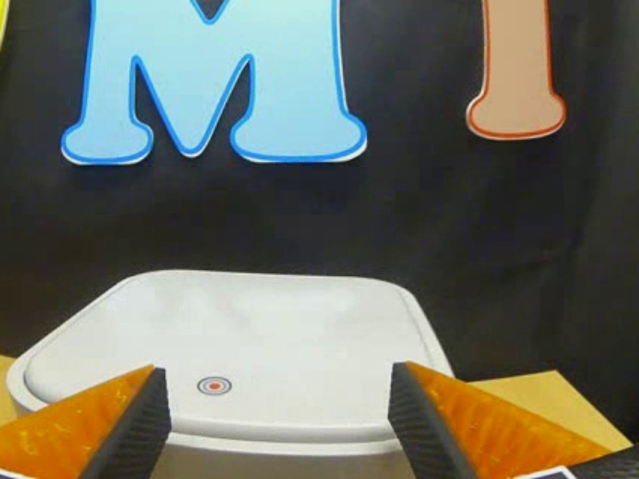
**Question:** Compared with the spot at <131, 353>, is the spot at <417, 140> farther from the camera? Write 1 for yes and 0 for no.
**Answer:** 1

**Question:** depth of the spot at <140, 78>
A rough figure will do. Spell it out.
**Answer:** forty-seven centimetres

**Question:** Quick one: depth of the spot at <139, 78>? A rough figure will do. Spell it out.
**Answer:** forty-seven centimetres

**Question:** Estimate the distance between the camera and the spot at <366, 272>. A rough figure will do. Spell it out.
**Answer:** fifty-seven centimetres

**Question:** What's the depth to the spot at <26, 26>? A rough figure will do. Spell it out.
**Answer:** forty-six centimetres

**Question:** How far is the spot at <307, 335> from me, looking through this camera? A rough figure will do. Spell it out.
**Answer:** twenty-five centimetres

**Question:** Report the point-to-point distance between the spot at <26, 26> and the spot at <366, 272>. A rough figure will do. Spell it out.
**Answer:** fifty-five centimetres

